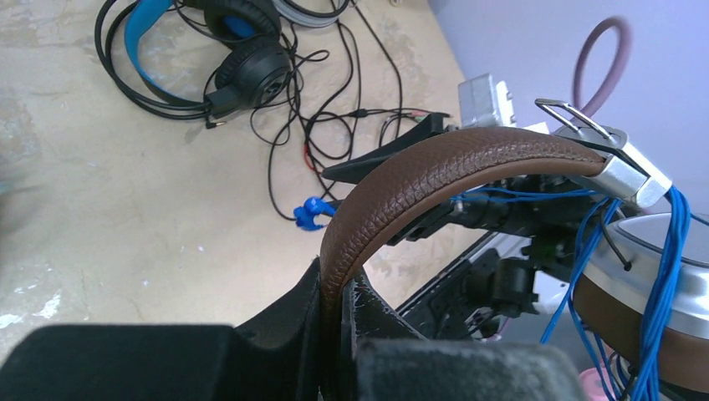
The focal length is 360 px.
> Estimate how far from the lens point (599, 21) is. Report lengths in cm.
approx. 58.5 cm
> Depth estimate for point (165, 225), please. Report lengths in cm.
approx. 44.1 cm
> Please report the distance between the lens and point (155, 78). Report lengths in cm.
approx. 46.4 cm
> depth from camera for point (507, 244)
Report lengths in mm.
approx. 732 mm
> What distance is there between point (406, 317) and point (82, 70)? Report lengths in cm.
approx. 55.9 cm
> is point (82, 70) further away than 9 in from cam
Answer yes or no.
yes
